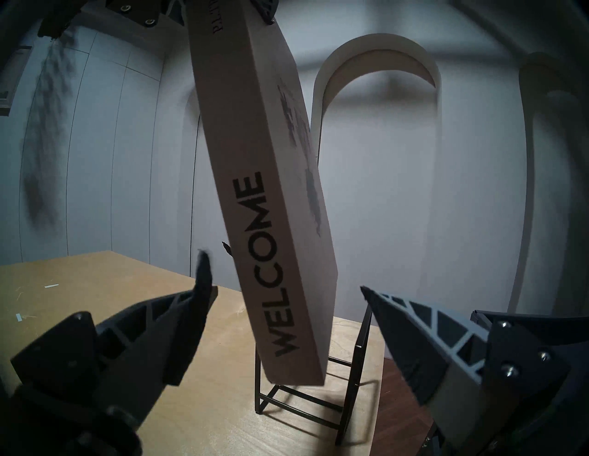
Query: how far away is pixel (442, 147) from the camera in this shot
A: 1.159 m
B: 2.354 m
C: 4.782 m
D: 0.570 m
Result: A: 1.159 m
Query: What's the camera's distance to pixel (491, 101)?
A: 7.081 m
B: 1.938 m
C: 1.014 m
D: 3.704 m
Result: C: 1.014 m
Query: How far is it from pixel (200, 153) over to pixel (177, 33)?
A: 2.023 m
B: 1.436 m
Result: B: 1.436 m
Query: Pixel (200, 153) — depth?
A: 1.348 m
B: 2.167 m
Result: B: 2.167 m
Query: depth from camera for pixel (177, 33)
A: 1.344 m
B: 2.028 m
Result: B: 2.028 m
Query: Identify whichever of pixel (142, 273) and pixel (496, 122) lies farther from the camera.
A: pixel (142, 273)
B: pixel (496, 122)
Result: B: pixel (496, 122)
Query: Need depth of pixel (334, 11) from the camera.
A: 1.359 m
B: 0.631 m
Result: A: 1.359 m
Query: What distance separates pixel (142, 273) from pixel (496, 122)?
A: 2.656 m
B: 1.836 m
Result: B: 1.836 m
